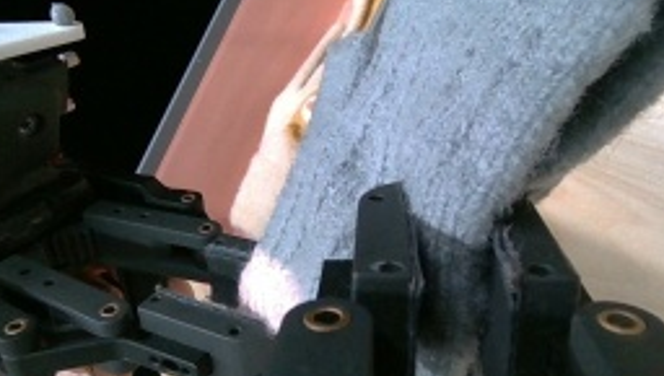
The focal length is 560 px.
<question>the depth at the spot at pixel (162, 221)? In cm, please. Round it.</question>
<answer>20 centimeters</answer>
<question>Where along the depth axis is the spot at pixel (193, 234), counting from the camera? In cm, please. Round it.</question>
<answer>19 centimeters</answer>
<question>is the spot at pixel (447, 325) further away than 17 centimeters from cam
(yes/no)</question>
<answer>no</answer>
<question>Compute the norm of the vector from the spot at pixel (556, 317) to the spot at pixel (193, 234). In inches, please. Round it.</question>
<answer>5 inches</answer>
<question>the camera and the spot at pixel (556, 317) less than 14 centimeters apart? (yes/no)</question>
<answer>yes</answer>
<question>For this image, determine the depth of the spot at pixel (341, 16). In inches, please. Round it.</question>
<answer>18 inches</answer>
